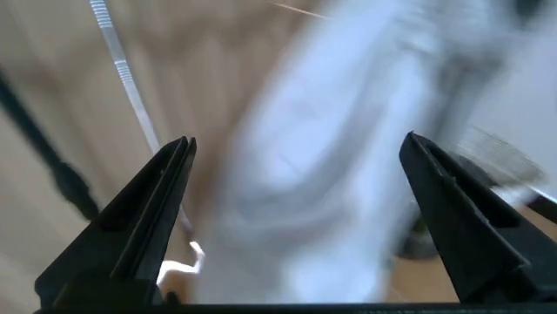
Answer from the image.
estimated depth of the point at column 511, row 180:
92.5 cm
